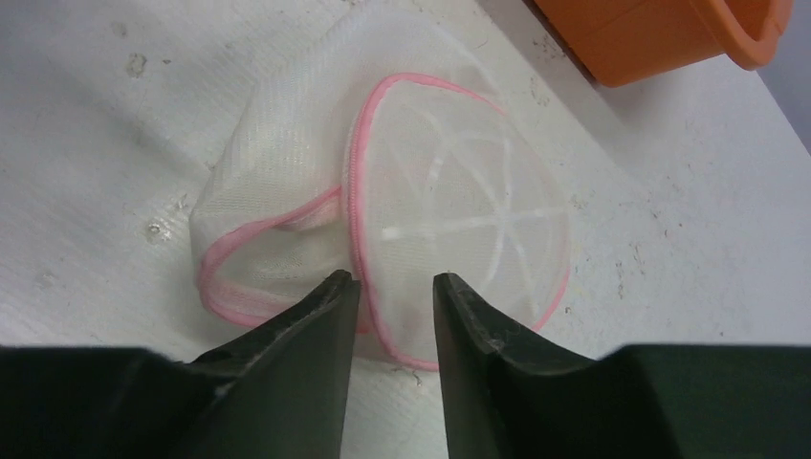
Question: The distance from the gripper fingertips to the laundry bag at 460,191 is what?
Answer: 59 mm

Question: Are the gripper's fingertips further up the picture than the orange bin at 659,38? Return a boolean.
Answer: false

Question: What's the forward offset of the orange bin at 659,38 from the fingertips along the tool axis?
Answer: 198 mm

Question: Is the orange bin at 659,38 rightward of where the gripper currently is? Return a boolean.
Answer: true

